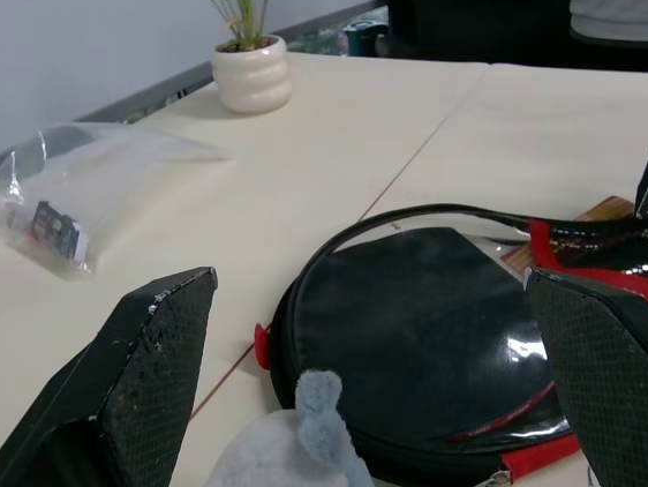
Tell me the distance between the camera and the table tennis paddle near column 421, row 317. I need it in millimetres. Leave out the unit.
259
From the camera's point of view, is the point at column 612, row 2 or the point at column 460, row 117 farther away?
point at column 612, row 2
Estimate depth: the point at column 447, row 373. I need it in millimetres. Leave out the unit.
228
